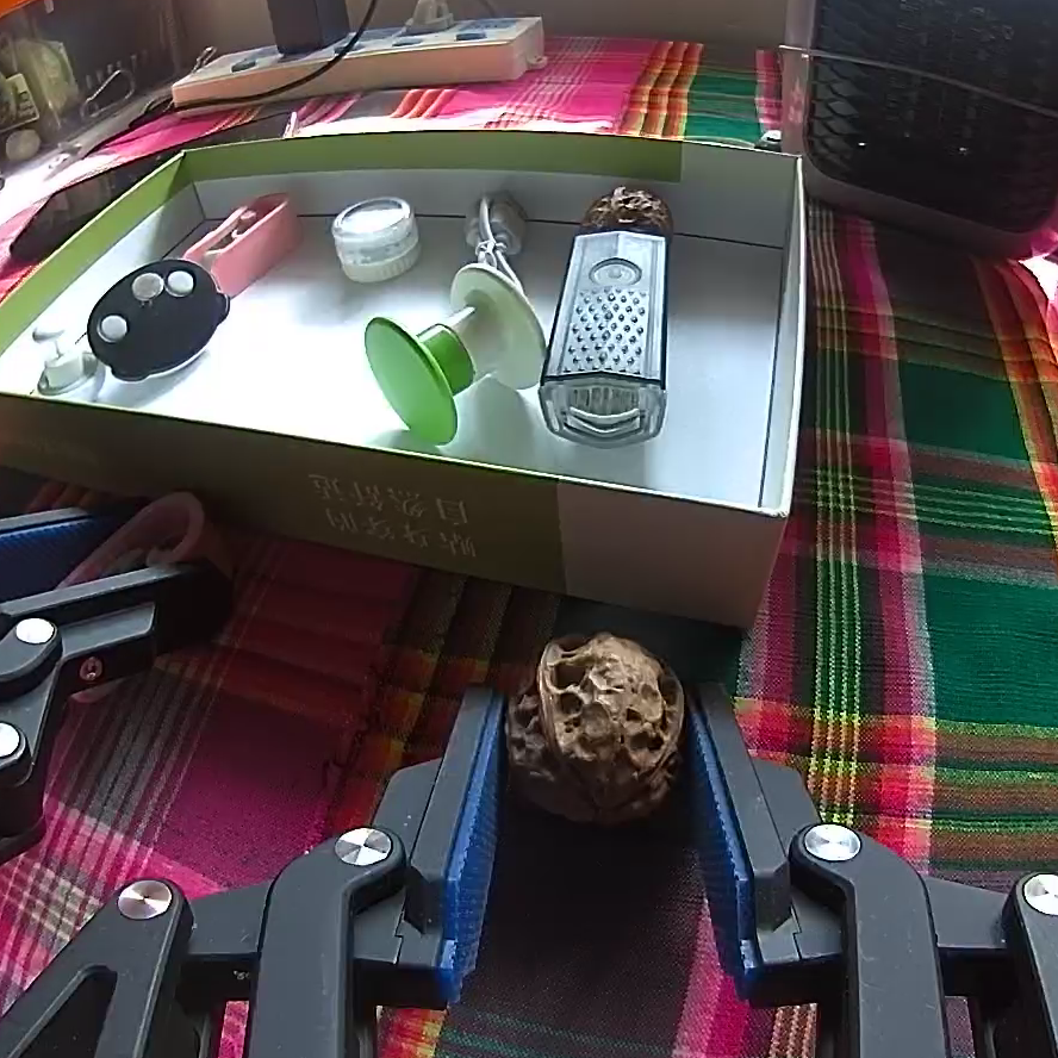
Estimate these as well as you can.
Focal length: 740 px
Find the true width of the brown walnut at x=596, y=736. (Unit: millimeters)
28mm
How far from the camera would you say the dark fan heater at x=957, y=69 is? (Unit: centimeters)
18.2cm
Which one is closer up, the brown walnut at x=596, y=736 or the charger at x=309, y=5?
The brown walnut
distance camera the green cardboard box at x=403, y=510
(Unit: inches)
5.3in
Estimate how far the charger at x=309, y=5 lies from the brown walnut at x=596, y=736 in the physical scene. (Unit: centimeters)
47.5cm
